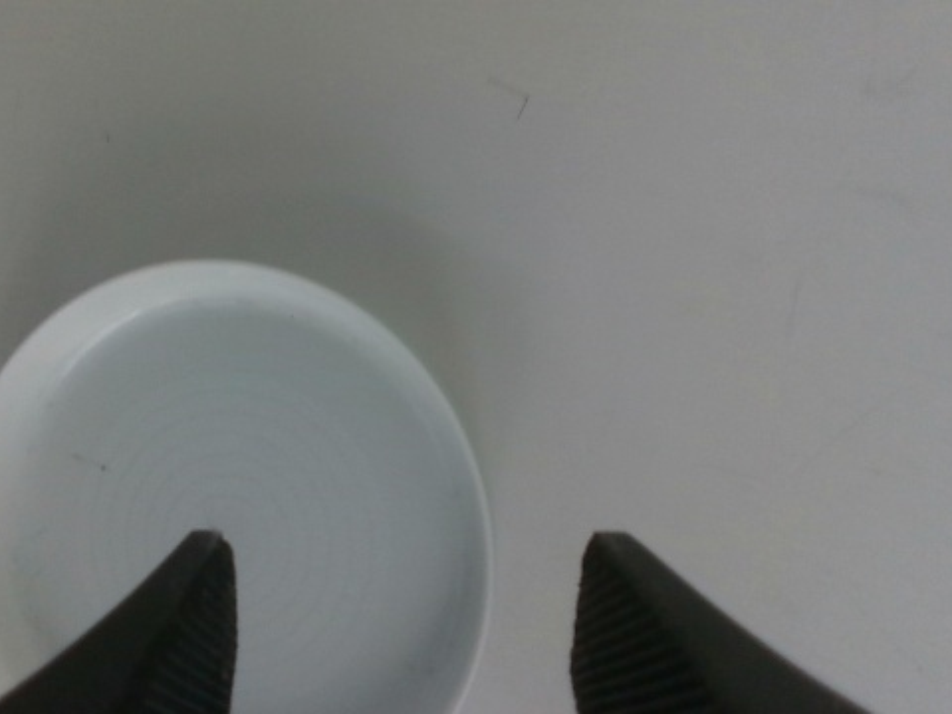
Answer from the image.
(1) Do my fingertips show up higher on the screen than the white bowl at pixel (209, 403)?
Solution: no
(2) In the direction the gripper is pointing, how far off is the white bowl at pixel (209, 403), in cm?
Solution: 17.9
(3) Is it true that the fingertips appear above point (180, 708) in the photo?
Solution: yes
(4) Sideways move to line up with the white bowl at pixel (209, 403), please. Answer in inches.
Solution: 2.3 to the left
